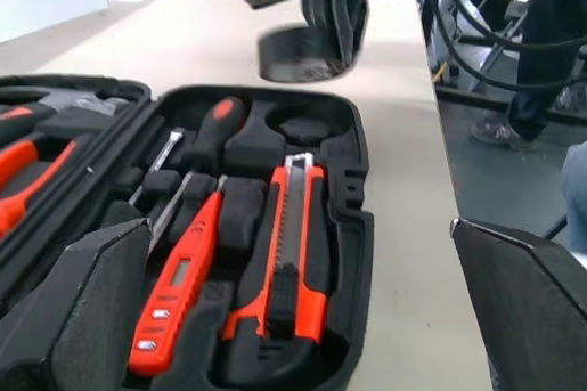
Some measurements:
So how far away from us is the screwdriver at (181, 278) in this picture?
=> About 18.9 centimeters
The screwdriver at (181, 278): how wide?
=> About 1.8 centimeters
